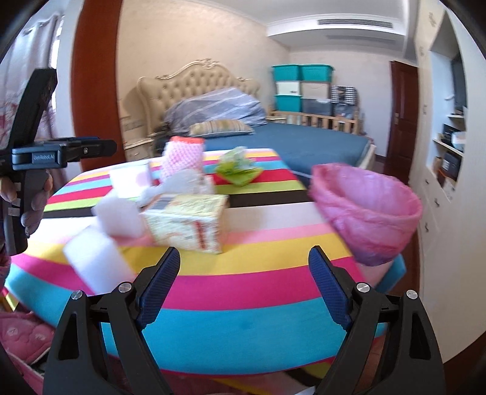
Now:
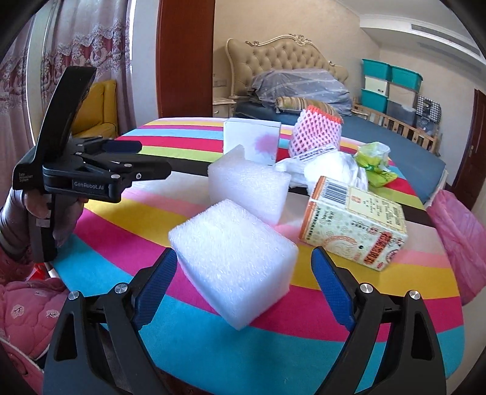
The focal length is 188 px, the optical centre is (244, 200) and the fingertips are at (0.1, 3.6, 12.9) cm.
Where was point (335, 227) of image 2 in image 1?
[162, 228]
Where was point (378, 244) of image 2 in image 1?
[199, 231]
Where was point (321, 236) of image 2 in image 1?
[159, 237]
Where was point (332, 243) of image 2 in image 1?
[170, 240]
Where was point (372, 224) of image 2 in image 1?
[181, 218]
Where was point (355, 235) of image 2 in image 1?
[177, 230]
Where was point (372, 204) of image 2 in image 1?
[189, 203]
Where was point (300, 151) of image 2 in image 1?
[168, 177]
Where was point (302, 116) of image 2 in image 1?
[169, 147]
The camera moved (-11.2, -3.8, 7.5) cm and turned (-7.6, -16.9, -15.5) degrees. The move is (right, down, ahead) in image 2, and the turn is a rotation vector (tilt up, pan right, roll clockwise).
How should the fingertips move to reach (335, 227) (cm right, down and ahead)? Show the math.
Same point in image 1: (162, 228)
Lens distortion: too large to triangulate
Depth ≈ 14.8 cm
Right of the camera ≈ 7.9 cm
Down from the camera ≈ 2.3 cm
From the fingertips = (right, down, depth) - fingertips = (7.9, 2.3, 14.8) - (0.1, 3.6, 12.9) = (7.8, -1.3, 1.9) cm
Between the fingers? no
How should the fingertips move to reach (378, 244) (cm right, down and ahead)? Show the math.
Same point in image 1: (199, 231)
Lens distortion: too large to triangulate
Depth ≈ 13.0 cm
Right of the camera ≈ 11.7 cm
Down from the camera ≈ 3.8 cm
From the fingertips = (right, down, depth) - fingertips = (11.7, 3.8, 13.0) - (0.1, 3.6, 12.9) = (11.6, 0.2, 0.1) cm
Between the fingers? no
